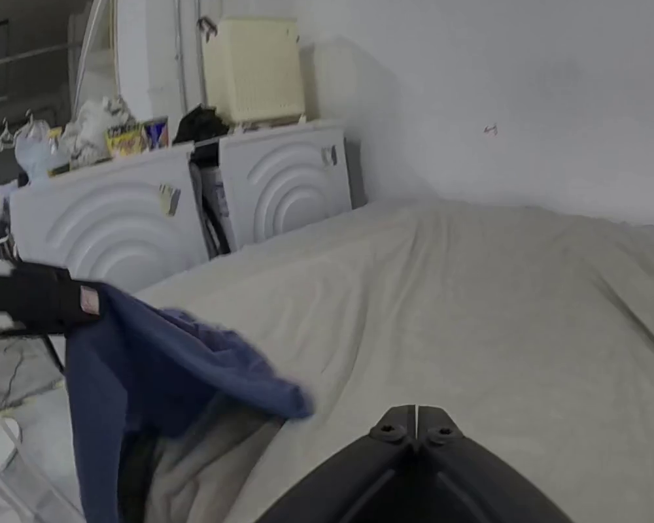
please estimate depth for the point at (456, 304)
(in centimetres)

56.3

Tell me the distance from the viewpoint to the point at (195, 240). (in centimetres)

112.6

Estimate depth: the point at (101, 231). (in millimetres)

927

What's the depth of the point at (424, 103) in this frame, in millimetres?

1264

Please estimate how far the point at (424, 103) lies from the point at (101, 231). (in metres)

1.155

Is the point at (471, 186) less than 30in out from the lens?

no

